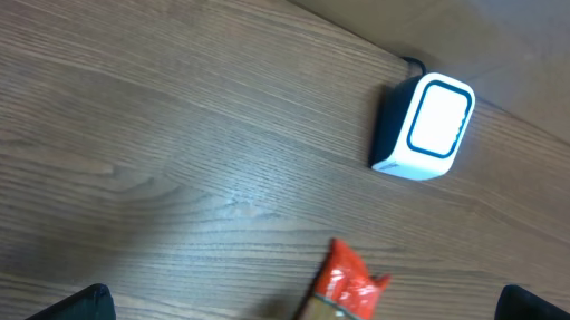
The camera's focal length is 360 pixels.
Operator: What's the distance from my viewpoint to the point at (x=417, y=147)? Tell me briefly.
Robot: Maybe 0.426 metres.
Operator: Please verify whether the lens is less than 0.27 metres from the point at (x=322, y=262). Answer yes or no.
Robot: No
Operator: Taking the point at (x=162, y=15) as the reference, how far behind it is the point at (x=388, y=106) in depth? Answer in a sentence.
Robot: I'd say 0.066 metres.
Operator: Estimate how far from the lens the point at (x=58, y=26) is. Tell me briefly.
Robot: Looks like 0.373 metres.
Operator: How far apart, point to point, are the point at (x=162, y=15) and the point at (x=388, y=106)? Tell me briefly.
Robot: About 0.292 metres.
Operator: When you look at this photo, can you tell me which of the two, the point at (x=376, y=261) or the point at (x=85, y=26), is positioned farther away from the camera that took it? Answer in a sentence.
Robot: That would be the point at (x=376, y=261).
